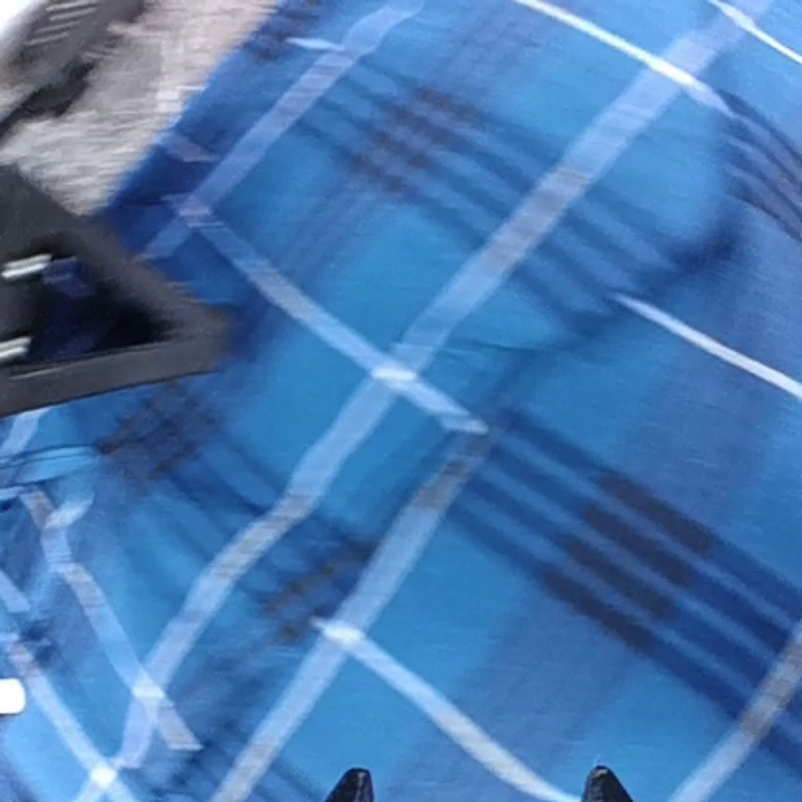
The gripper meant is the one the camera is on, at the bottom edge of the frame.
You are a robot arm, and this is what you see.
Across and up/down, how far is the plaid shirt @ column 647, row 387 from where the TCP is pointing, in mm? No need to be exact. -> 45 millimetres right, 31 millimetres up.
remaining end effector advance to the white button @ column 8, row 697, in mm? No need to be exact. -> 74 millimetres.
I need to line up with the white button @ column 8, row 697. How far sideways, in mm? No need to be exact. -> 176 millimetres left.
How far is it, along the gripper's heading, from the fingertips to the plaid shirt @ column 647, row 387, in mm? No need to be exact. -> 102 millimetres.
